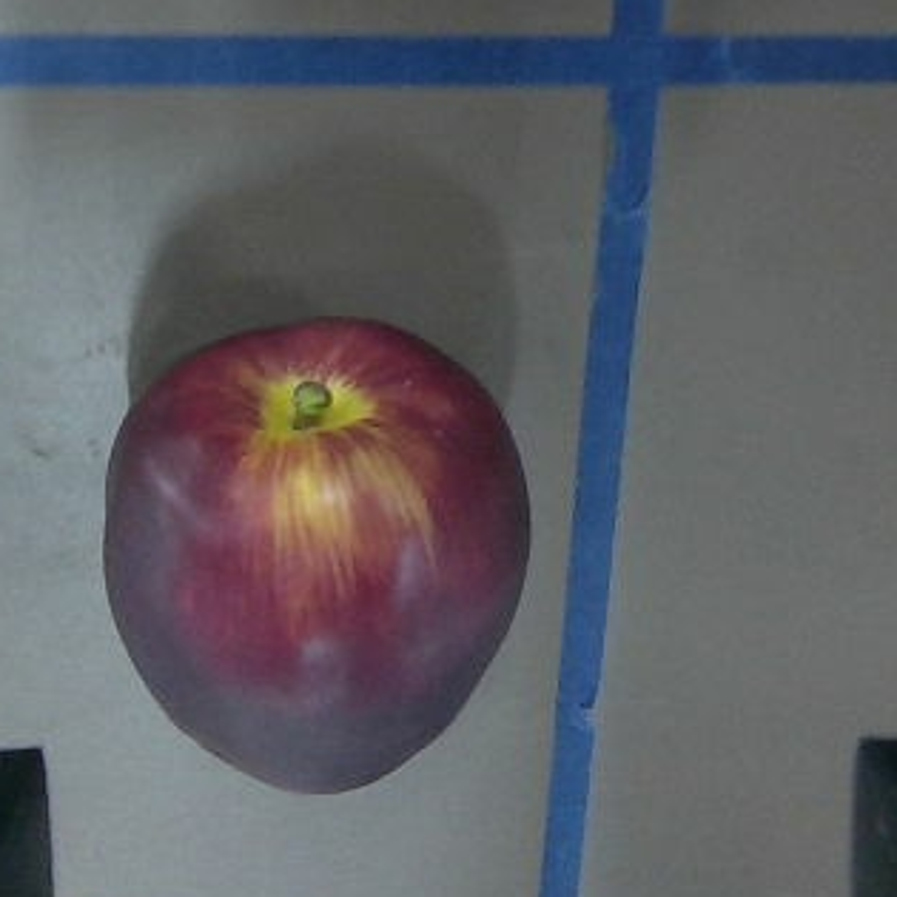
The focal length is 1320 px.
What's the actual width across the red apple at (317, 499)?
7.6 cm
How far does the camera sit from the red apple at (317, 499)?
22.0 cm
